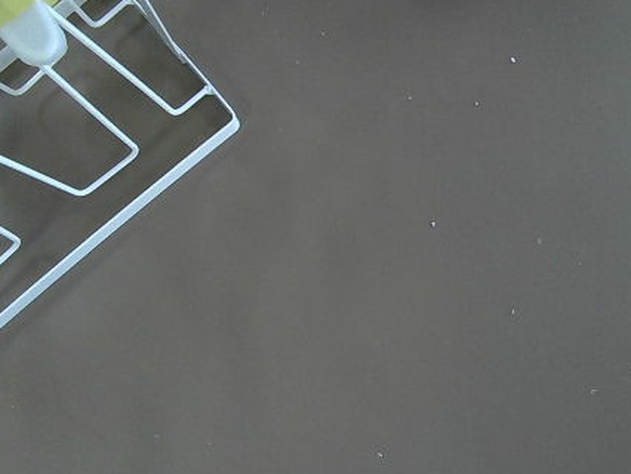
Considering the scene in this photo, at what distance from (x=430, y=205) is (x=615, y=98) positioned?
0.125 metres

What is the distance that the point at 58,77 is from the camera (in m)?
0.315

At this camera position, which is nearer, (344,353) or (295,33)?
(344,353)

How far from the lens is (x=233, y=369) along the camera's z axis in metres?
0.390

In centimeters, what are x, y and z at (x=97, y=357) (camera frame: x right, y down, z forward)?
(-12.5, 6.9, 39.6)

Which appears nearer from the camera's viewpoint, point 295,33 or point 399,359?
point 399,359

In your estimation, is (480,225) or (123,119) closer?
(480,225)

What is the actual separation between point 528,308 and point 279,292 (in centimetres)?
14.1

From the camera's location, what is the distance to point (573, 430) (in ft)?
1.221

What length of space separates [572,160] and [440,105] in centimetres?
8.2

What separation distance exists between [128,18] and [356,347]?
245 mm

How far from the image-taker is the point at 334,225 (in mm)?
400

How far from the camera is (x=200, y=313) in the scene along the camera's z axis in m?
0.396

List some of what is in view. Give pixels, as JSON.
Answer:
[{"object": "wire rack", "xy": [24, 182]}]

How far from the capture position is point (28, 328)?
40.2 cm

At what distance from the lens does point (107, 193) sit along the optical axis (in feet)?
1.352

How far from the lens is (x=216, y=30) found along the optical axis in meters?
0.425

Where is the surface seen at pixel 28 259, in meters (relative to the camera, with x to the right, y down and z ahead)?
(-0.169, 0.014, 0.409)
